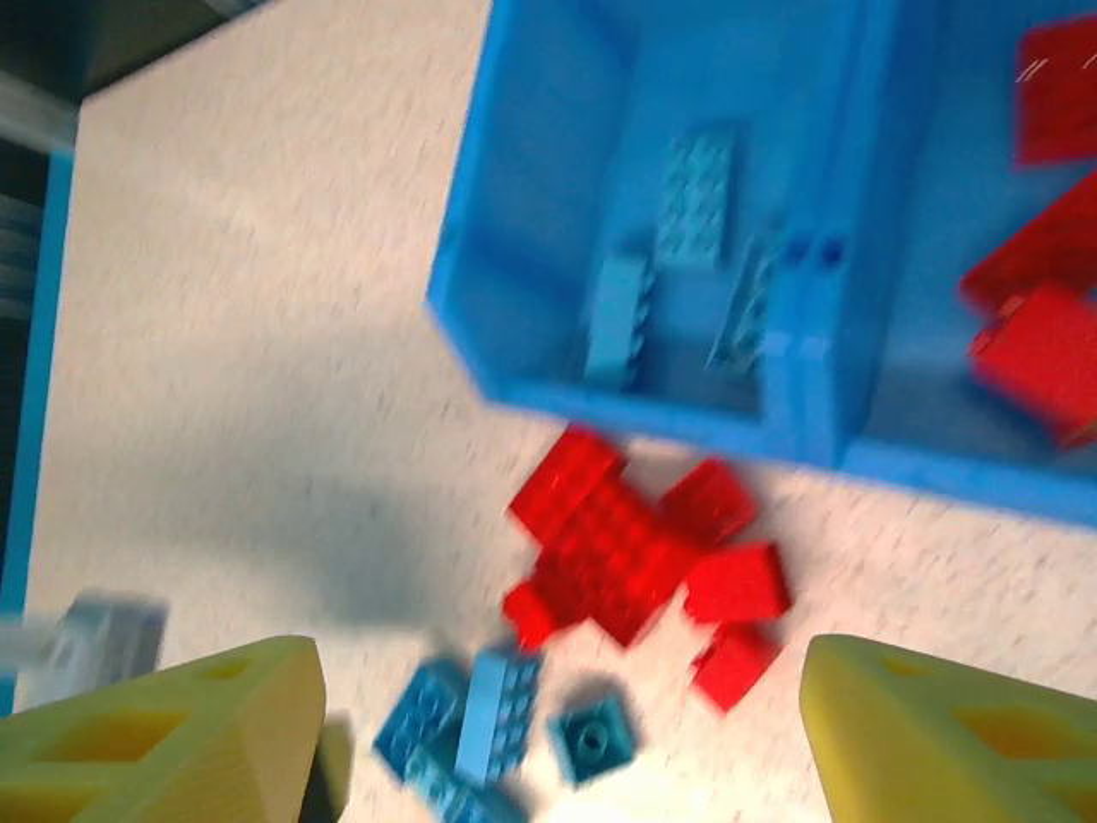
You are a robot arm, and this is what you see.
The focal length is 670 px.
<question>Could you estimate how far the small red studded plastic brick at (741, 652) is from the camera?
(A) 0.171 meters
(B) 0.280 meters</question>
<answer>B</answer>
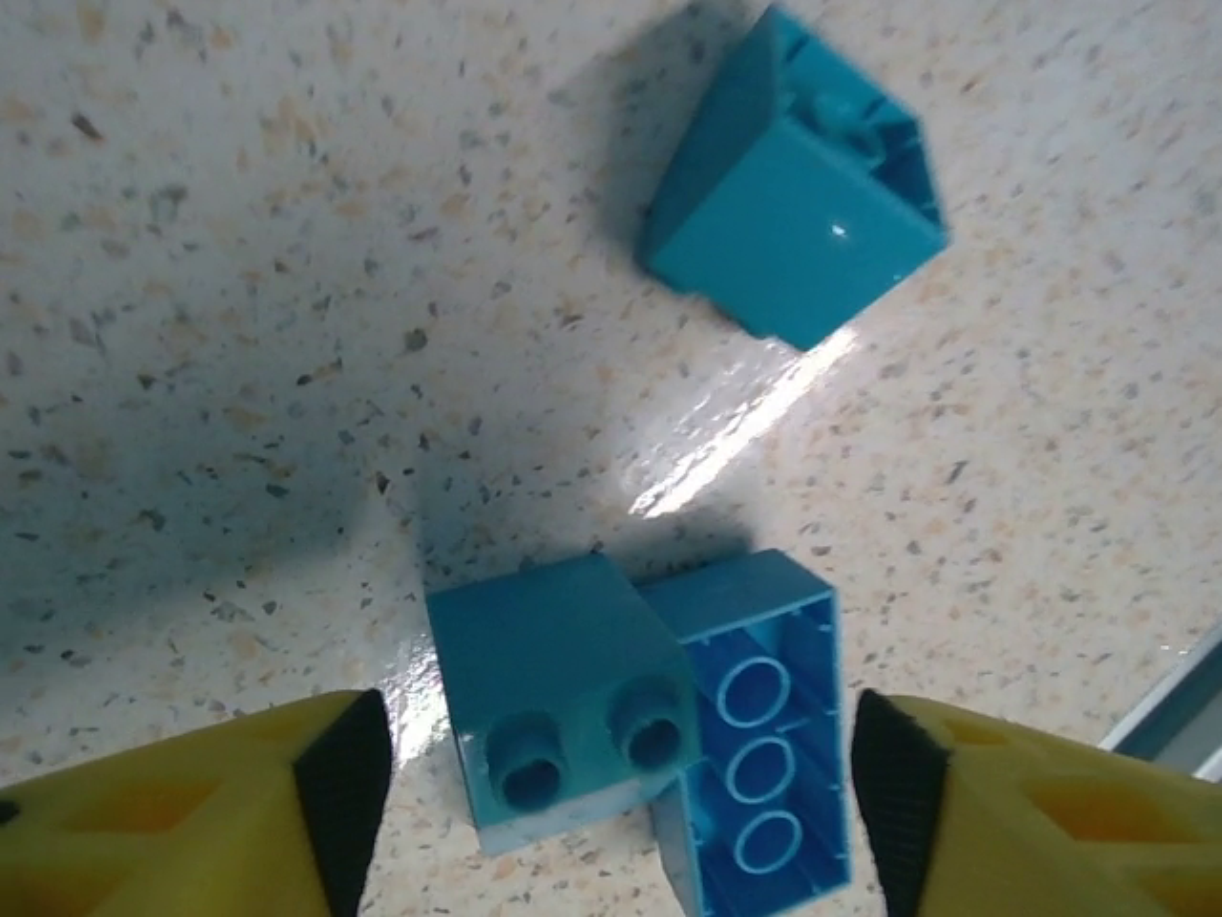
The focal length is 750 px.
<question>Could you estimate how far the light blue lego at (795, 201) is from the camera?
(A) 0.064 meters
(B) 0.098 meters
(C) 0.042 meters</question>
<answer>B</answer>
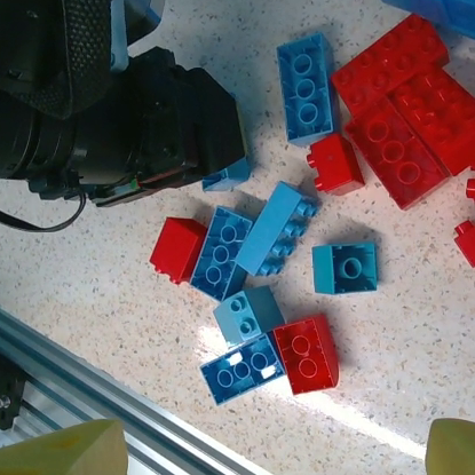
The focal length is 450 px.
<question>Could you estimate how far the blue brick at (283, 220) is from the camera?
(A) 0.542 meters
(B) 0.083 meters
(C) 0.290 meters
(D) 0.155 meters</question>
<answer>C</answer>
